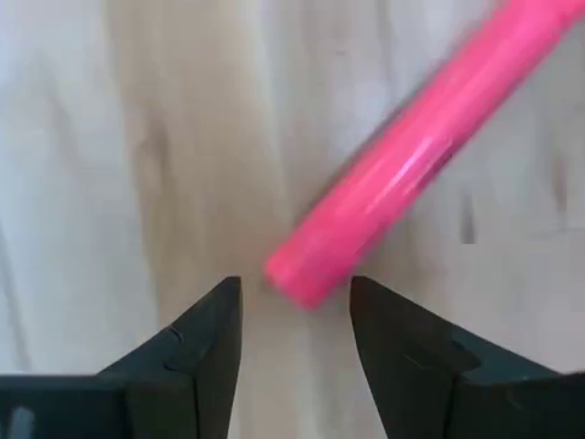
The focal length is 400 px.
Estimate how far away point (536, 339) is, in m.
0.116
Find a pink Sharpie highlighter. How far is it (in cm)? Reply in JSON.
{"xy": [367, 203], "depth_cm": 9.9}
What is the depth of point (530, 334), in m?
0.116
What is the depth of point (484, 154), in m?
0.110
